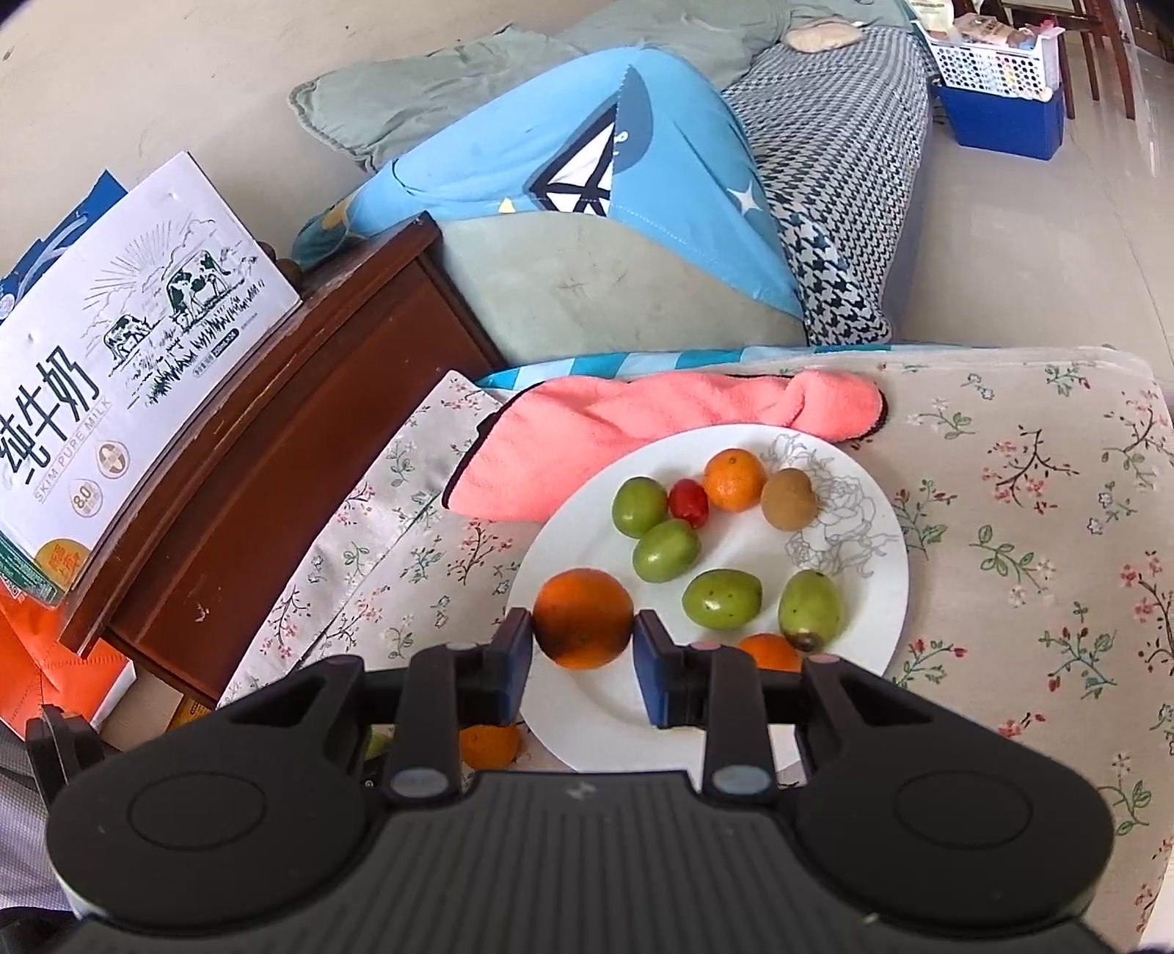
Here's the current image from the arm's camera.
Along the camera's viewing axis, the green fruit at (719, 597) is 227 millimetres out.
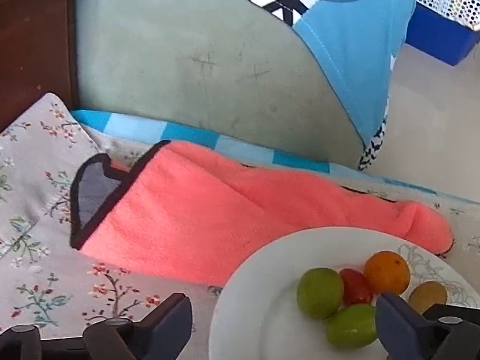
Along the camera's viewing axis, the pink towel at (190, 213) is 295 millimetres out.
